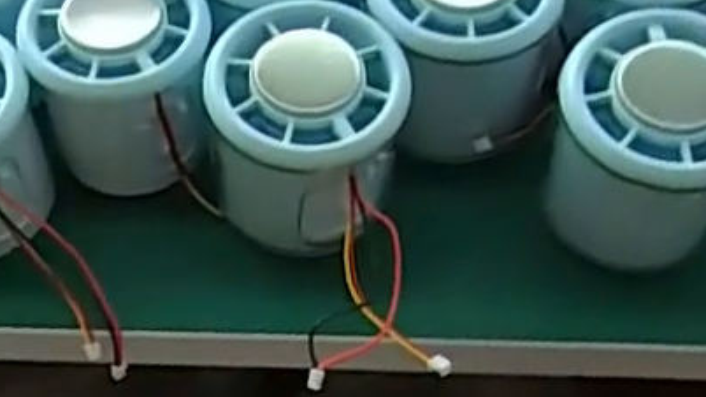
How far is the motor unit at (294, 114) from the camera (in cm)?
32.3
